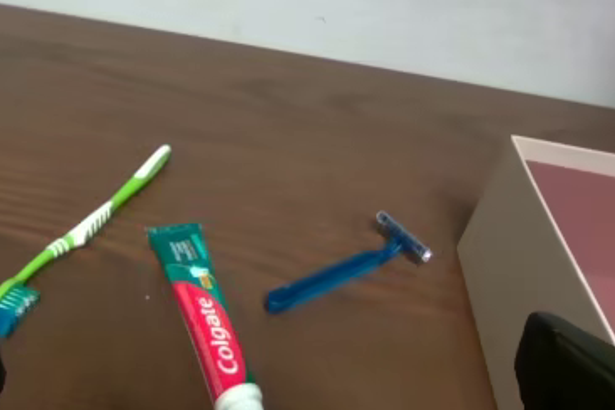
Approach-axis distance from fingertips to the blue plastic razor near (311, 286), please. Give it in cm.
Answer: 17.9
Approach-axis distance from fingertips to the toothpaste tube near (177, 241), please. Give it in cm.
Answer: 19.7
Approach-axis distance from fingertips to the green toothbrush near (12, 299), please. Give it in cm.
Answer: 14.4
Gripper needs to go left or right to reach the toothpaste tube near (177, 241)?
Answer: left
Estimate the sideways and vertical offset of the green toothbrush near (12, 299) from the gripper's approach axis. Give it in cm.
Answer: 11.9 to the left, then 11.8 down
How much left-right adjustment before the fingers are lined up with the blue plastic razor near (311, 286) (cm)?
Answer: 3.8 to the right
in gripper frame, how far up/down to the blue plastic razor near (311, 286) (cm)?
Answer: 13.7 down
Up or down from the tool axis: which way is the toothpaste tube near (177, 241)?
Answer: down
